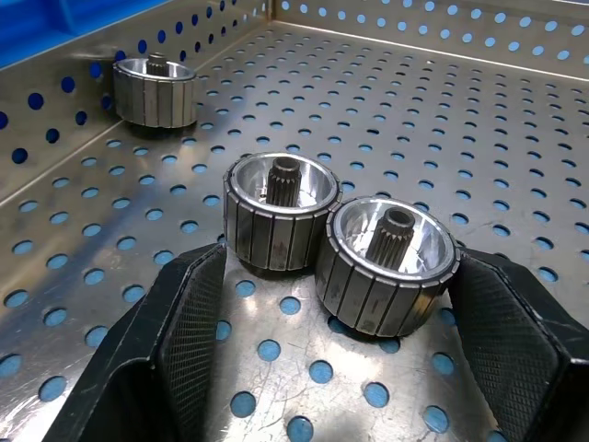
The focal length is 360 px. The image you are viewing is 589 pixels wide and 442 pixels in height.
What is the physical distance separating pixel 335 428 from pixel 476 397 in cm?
3.8

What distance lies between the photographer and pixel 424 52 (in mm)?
256

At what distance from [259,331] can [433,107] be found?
0.162 metres

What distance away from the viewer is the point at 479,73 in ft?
0.771

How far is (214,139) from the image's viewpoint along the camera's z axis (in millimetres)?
167

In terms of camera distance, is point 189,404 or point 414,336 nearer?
point 189,404

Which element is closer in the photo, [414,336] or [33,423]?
[33,423]

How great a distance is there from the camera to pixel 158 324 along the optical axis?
0.208ft

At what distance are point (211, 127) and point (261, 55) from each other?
3.85 inches

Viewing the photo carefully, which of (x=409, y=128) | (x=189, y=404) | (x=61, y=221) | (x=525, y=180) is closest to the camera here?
(x=189, y=404)

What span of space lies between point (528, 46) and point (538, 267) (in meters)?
0.196

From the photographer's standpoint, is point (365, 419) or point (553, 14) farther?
point (553, 14)

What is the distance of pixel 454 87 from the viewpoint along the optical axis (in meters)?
0.218

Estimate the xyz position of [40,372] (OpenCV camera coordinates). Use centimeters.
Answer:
(-6.3, 3.7, 9.0)

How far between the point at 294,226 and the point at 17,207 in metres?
0.104

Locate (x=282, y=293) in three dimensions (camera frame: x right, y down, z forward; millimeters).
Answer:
(-2, 22, 111)

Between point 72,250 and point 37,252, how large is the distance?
1.1 centimetres

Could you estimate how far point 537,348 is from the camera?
0.204 ft

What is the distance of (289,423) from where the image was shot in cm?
8.5

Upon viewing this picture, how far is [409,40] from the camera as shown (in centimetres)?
26.2

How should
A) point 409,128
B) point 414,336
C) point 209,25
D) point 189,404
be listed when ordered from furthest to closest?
point 209,25 > point 409,128 > point 414,336 > point 189,404

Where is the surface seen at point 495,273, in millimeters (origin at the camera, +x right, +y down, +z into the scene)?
(44, 11, 78)

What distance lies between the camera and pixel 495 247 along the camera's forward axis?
128mm
